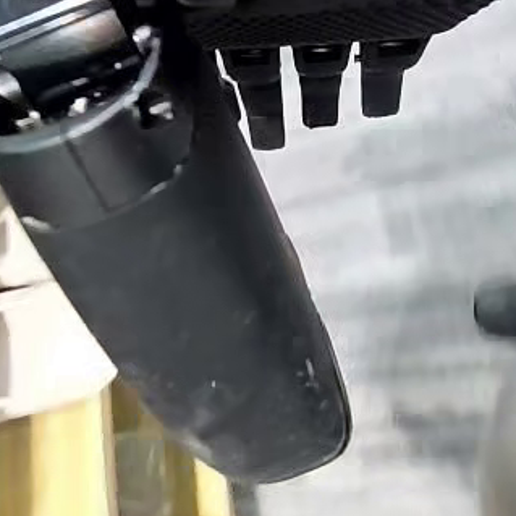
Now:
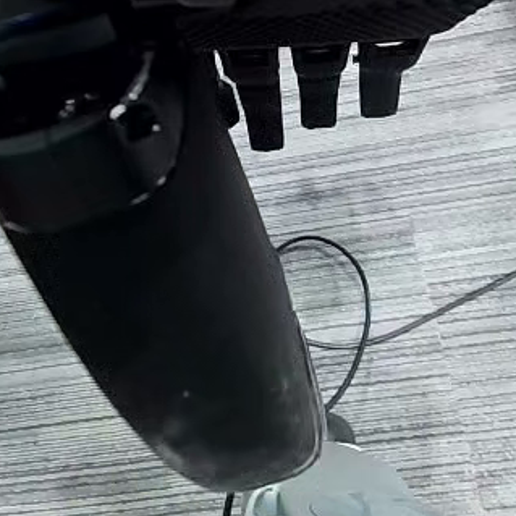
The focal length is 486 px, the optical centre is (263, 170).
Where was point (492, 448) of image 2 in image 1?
out of view
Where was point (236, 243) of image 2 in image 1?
on the gripper
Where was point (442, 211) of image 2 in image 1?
out of view
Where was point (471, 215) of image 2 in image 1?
out of view
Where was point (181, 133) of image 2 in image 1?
on the gripper
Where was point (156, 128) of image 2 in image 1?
on the gripper
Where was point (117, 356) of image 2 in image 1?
on the gripper
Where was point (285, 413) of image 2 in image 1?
on the gripper
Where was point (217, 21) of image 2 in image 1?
on the gripper
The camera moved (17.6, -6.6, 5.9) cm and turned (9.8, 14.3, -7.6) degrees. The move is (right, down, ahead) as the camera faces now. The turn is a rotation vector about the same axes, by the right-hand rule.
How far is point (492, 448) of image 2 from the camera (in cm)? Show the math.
In image 1: out of view, so can't triangulate
Estimated depth: about 48.7 cm
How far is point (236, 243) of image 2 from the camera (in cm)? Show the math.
In image 1: it moves with the camera, so can't triangulate
Estimated depth: about 7.9 cm
